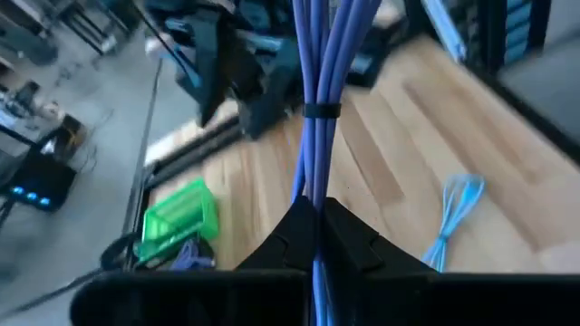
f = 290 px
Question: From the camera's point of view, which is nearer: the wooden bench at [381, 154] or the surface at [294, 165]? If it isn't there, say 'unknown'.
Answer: The wooden bench at [381, 154]

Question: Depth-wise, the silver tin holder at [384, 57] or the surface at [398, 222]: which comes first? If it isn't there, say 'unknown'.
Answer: unknown

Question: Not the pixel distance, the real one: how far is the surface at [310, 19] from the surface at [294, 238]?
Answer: 6.3 cm

